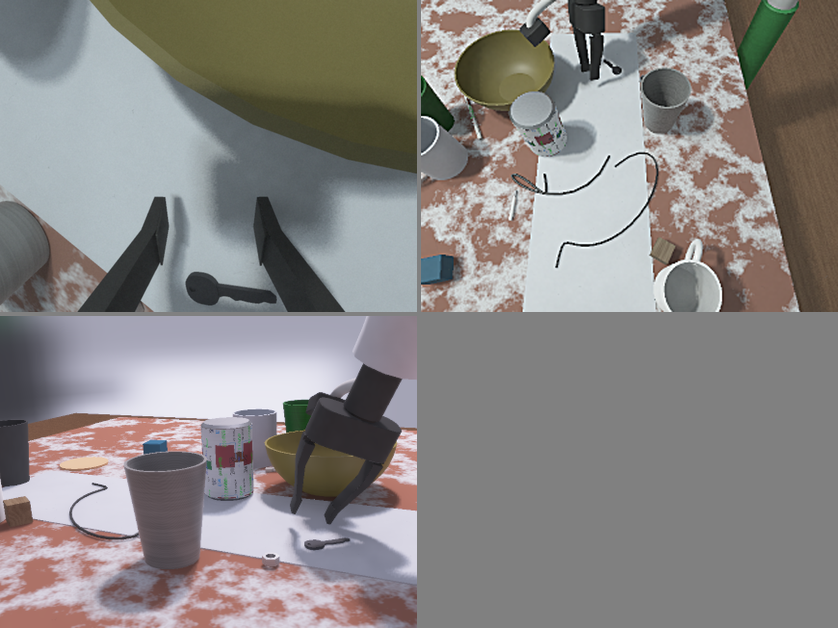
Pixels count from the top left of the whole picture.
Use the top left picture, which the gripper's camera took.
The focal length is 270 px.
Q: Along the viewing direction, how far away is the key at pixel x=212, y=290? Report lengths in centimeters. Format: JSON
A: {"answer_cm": 15.8}
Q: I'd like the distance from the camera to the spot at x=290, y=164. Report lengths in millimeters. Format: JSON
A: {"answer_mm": 121}
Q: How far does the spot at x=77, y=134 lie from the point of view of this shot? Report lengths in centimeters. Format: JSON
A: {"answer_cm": 16.2}
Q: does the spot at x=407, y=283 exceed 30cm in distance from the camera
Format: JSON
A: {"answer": false}
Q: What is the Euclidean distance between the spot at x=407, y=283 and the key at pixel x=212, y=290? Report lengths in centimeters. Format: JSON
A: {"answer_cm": 9.5}
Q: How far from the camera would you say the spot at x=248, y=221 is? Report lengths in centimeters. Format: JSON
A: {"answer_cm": 13.8}
